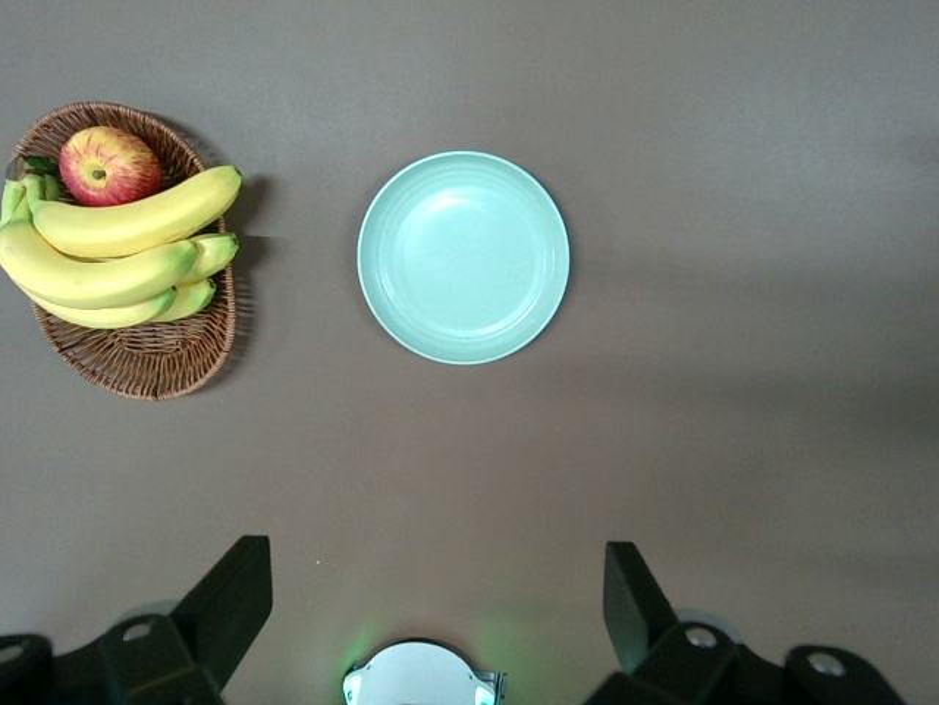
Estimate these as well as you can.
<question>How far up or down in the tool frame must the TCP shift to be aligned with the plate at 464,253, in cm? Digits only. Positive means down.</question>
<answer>-12.9</answer>
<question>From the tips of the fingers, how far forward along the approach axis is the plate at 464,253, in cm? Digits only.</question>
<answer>39.8</answer>
